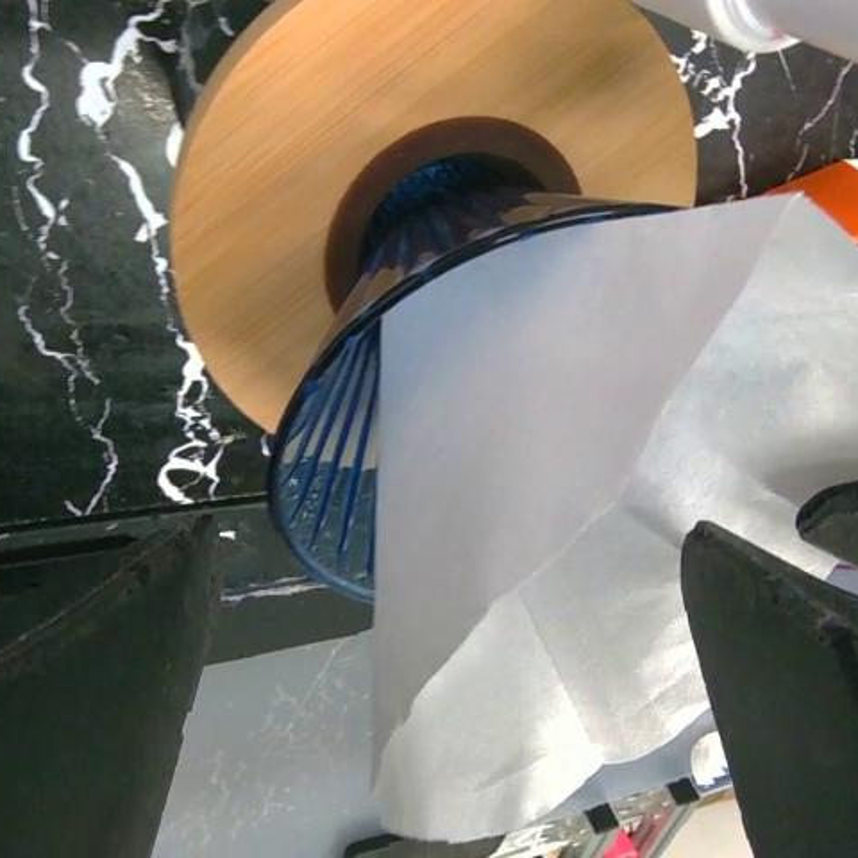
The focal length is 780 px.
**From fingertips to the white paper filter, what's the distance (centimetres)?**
The fingertips are 5.7 cm from the white paper filter.

